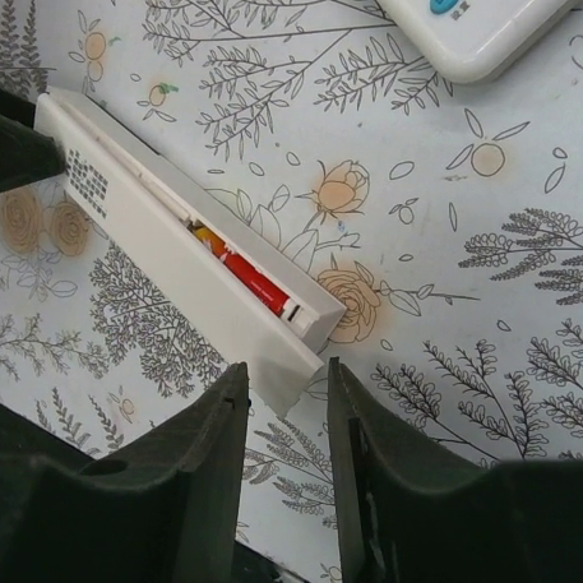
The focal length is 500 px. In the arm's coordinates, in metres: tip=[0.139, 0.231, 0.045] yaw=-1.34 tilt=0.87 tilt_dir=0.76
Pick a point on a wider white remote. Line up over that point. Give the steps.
Wider white remote: pixel (468, 38)
Going straight down, the gripper lands at: (294, 373)
Gap right in the image ≈ 0.046 m
Gap up in the image ≈ 0.089 m
Image right, in the arm's axes = (cos(yaw), sin(yaw)) = (cos(-1.34), sin(-1.34)) = (0.229, -0.973)
Image up, in the arm's axes = (-sin(yaw), cos(yaw)) = (0.973, 0.229)
Move = gap right × image right + gap up × image up = 0.046 × (0.229, -0.973) + 0.089 × (0.973, 0.229) = (0.097, -0.024) m
Target = tip + move = (0.139, 0.231) + (0.097, -0.024) = (0.236, 0.207) m
Length of the move = √(0.097² + (-0.024)²) = 0.100 m
Lined up already (within 0.02 m)? 0.100 ≥ 0.02, so no
